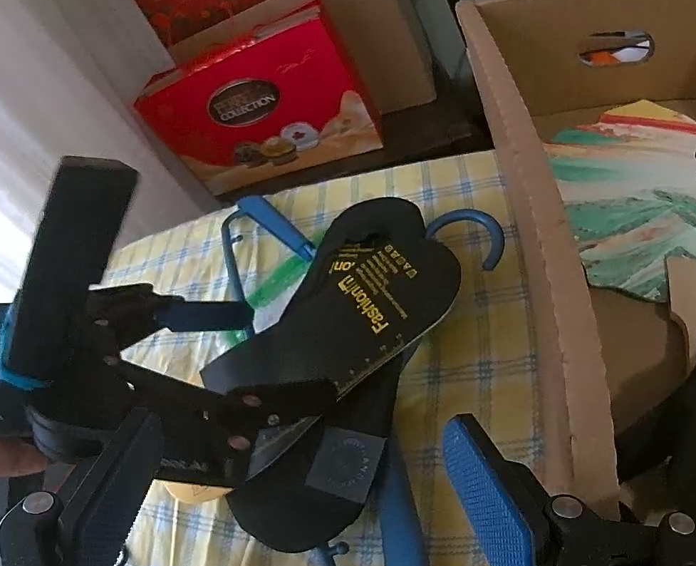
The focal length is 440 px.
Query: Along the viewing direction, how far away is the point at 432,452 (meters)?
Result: 0.214 m.
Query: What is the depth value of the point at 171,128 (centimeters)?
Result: 62.1 cm.
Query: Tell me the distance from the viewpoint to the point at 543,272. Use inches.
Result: 5.3 in.
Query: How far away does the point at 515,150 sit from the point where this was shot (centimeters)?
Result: 15.7 cm.
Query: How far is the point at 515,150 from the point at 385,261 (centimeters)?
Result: 11.2 cm.
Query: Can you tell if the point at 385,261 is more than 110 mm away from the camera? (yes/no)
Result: Yes.
